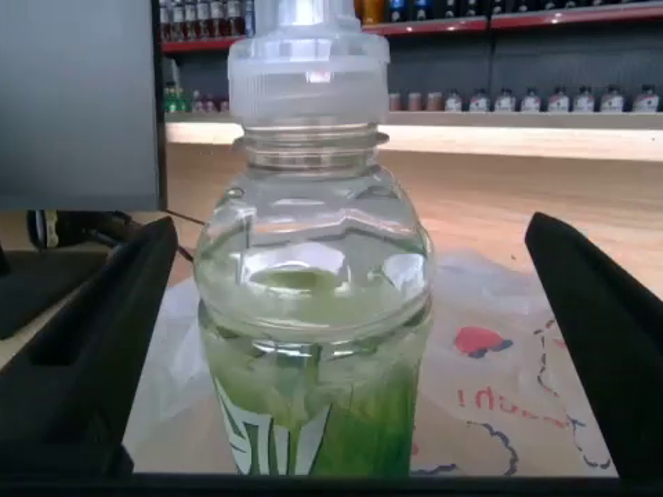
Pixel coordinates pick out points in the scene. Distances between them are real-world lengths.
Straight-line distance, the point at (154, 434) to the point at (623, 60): 198.2 cm.
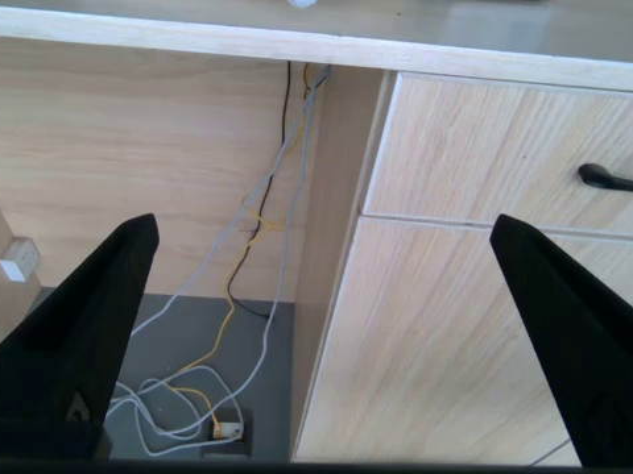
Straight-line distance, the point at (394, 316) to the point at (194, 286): 92.1 cm.
